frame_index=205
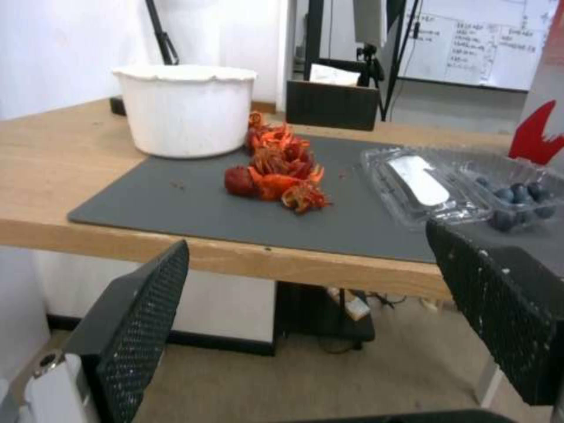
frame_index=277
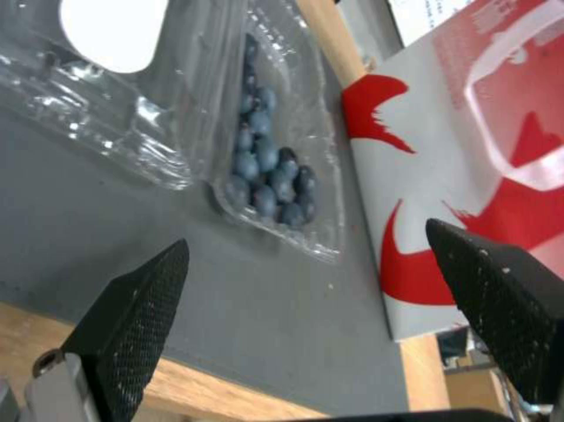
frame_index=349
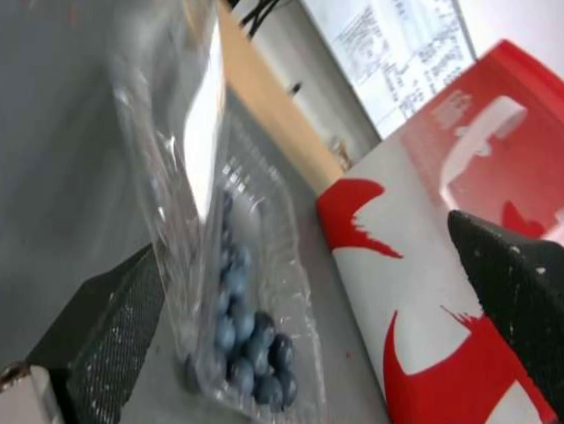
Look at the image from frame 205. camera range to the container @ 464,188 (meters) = 0.34
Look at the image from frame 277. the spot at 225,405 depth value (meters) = 0.14
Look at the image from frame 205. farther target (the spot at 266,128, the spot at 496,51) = spot at 496,51
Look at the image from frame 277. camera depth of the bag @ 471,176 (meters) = 0.31
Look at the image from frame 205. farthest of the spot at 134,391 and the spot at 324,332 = spot at 324,332
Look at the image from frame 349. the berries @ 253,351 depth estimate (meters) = 0.19
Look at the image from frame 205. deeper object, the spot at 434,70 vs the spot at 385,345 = spot at 434,70
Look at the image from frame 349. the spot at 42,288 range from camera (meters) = 0.14
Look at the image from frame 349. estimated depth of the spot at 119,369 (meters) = 0.09
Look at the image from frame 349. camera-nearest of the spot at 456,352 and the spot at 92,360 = spot at 92,360
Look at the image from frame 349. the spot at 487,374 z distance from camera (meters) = 0.32
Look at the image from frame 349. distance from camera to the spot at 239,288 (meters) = 0.21
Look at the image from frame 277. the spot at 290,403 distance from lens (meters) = 0.18
